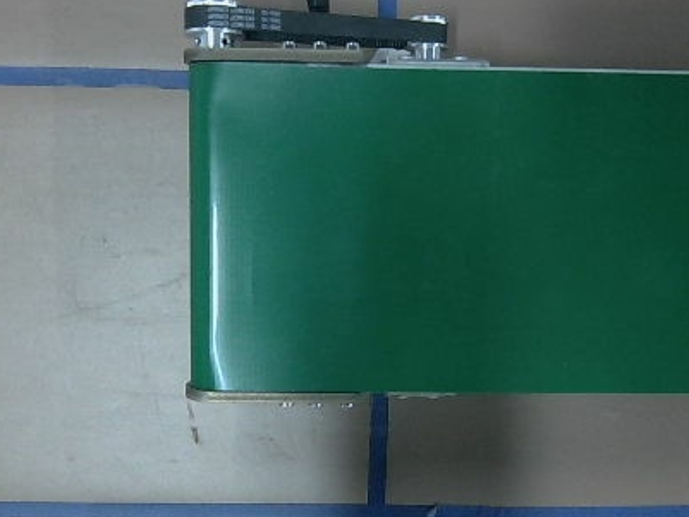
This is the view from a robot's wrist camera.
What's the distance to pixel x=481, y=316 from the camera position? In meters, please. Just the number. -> 0.369
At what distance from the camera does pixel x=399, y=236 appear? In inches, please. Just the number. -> 14.4
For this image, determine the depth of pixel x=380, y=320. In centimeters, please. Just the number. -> 36.7
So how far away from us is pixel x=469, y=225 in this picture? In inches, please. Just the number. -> 14.4
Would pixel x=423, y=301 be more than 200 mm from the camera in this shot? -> yes
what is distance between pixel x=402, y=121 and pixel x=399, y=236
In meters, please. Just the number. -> 0.052
